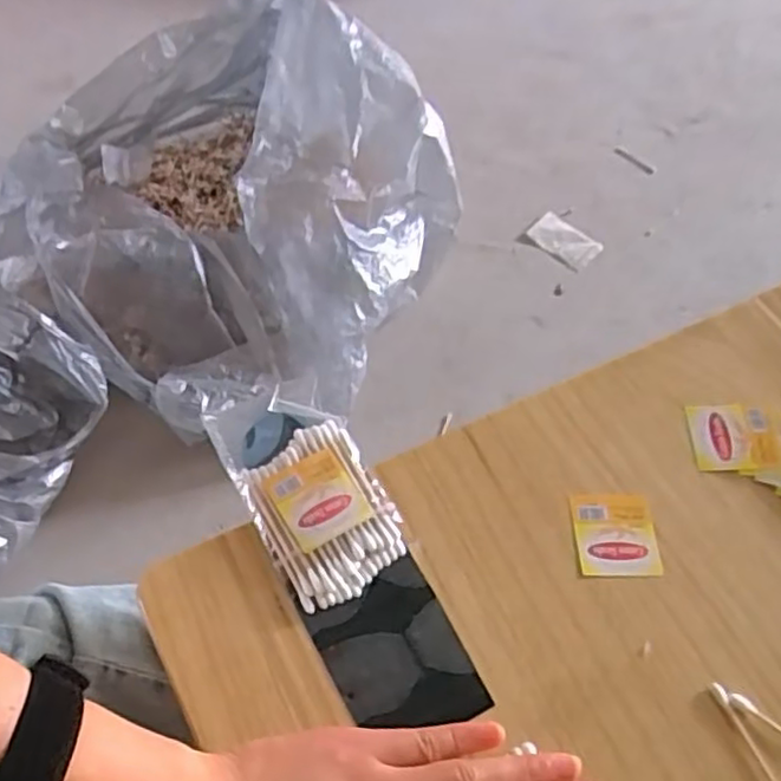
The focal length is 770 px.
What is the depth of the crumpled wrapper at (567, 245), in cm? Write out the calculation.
Edge pixels: (532, 222), (593, 263)
Physical size: about 10.9 cm
Apparent size = sqrt((593 - 532)^2 + (263 - 222)^2) = 73 px
Distance from the camera = focal length * physical size / apparent size = 770 * 10.9 / 73 = 115.0 cm
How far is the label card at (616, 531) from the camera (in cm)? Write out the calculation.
Edge pixels: (573, 536), (656, 536)
Physical size: about 4.1 cm
Apparent size = 656 - 573 = 83 px
Distance from the camera = focal length * physical size / apparent size = 770 * 4.1 / 83 = 38.0 cm
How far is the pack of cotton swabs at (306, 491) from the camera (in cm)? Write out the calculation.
Edge pixels: (229, 399), (350, 603)
Physical size: about 11.9 cm
Apparent size = sqrt((350 - 229)^2 + (603 - 399)^2) = 237 px
Distance from the camera = focal length * physical size / apparent size = 770 * 11.9 / 237 = 38.7 cm
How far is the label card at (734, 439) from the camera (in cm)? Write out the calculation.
Edge pixels: (689, 439), (772, 439)
Physical size: about 4.3 cm
Apparent size = 772 - 689 = 83 px
Distance from the camera = focal length * physical size / apparent size = 770 * 4.3 / 83 = 39.9 cm
